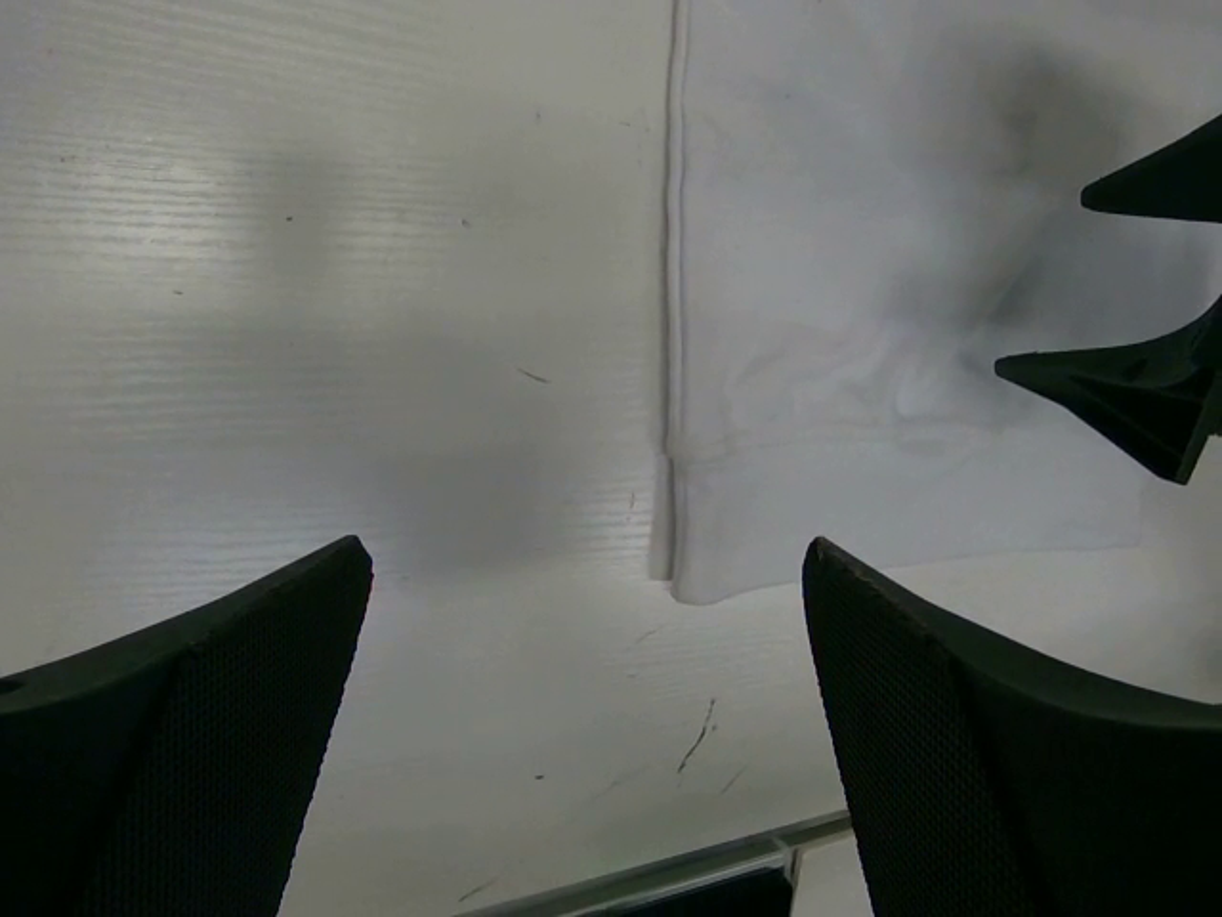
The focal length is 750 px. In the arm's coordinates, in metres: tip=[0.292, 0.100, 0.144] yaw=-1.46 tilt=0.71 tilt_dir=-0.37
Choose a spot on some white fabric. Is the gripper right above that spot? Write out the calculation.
White fabric: pixel (884, 157)
Spot straight below the gripper: (459, 421)
Gap right in the image ≈ 0.178 m
Gap up in the image ≈ 0.097 m
Image right, in the arm's axes = (cos(yaw), sin(yaw)) = (cos(-1.46), sin(-1.46)) = (0.111, -0.994)
Image up, in the arm's axes = (-sin(yaw), cos(yaw)) = (0.994, 0.111)
Move = gap right * image right + gap up * image up = 0.178 * (0.111, -0.994) + 0.097 * (0.994, 0.111) = (0.116, -0.166) m
New position = tip + move = (0.292, 0.100) + (0.116, -0.166) = (0.408, -0.066) m
Length of the move = sqrt(0.116^2 + (-0.166)^2) = 0.203 m
Lined up (within 0.02 m)? 0.203 >= 0.02, so no
